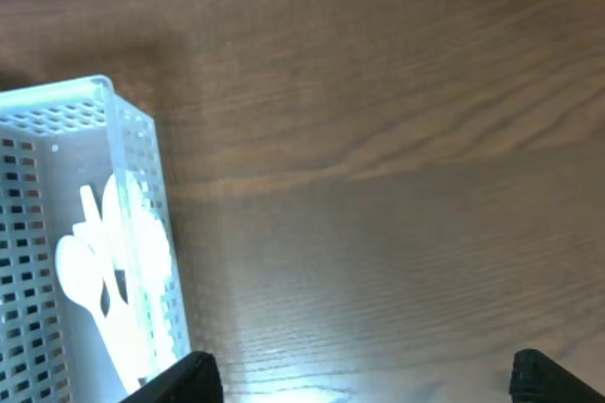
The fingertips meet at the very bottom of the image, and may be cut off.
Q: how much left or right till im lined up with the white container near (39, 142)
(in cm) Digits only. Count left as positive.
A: +27.3
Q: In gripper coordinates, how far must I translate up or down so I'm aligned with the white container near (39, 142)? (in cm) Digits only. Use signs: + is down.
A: +4.4
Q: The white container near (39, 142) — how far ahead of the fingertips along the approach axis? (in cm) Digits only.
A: 32.3
